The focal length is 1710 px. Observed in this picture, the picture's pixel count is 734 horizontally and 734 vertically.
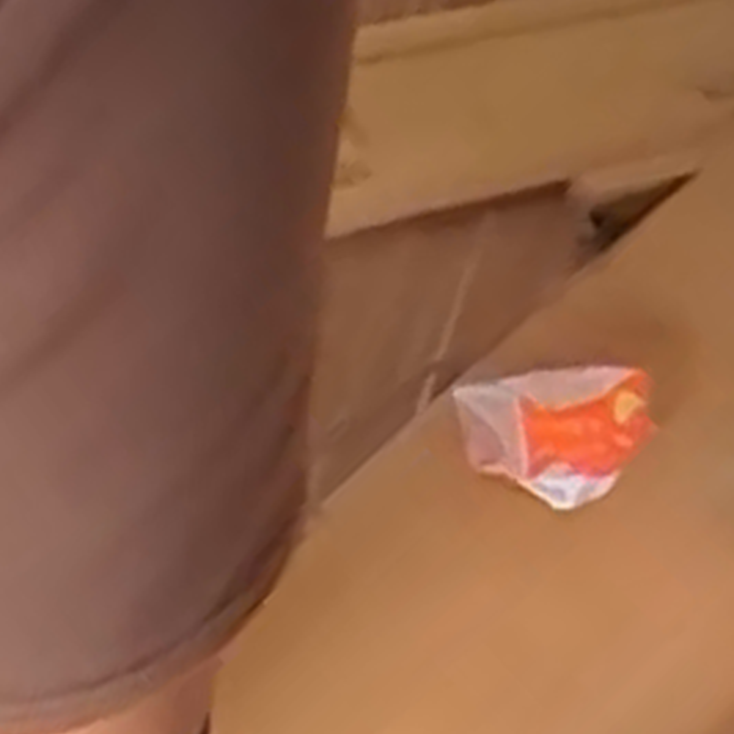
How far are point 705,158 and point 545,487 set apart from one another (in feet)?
1.389

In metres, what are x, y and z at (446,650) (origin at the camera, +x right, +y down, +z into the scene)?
(0.069, 0.247, 1.511)

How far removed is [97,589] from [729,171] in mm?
1437

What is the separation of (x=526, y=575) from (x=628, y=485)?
0.398ft

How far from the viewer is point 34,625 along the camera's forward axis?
273mm

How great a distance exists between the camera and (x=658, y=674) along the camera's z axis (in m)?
1.464

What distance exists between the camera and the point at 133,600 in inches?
11.10

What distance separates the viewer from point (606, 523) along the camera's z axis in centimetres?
153.9

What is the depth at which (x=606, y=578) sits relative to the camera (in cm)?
151.9

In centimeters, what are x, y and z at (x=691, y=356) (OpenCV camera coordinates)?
(29.0, -1.0, 155.6)

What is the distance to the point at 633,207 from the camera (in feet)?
5.320

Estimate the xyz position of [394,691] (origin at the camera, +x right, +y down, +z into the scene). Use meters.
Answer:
(0.023, 0.275, 1.466)

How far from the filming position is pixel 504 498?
5.190ft

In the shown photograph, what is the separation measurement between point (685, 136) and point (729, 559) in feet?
1.437

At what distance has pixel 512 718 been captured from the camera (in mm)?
1470

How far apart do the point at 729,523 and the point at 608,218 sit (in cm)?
31.8

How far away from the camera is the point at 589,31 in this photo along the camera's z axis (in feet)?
5.962
